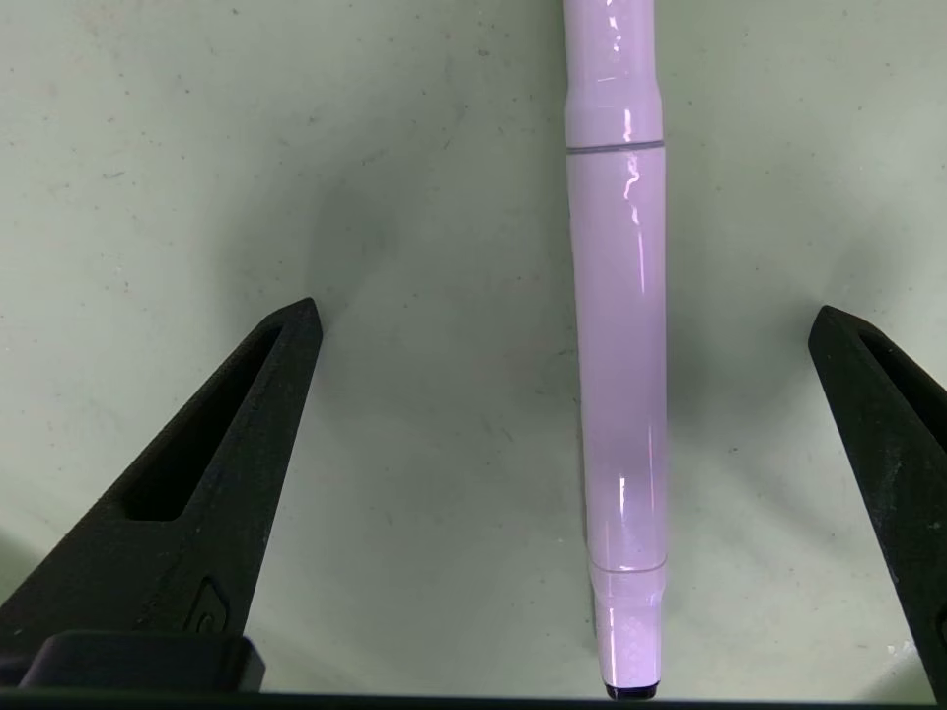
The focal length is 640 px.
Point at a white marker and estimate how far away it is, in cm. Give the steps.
Position in the image: (618, 394)
Endpoints: (577, 349), (665, 347)
Apparent size = sqrt((665 - 577)^2 + (349 - 347)^2) = 88 px
True size: about 1.5 cm
Depth = focal length * true size / apparent size = 640 * 1.5 / 88 = 10.9 cm
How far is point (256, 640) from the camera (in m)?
0.142
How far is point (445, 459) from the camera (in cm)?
12.7
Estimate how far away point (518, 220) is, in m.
0.111
